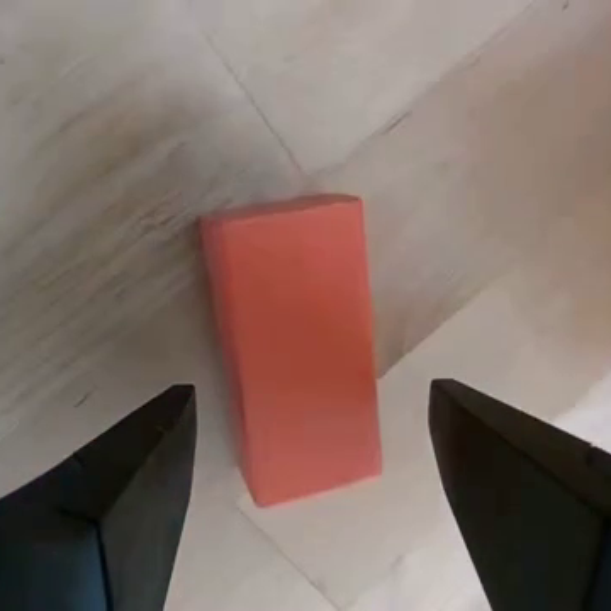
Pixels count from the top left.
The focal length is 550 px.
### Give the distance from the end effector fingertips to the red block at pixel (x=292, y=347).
Around 1.3 cm.

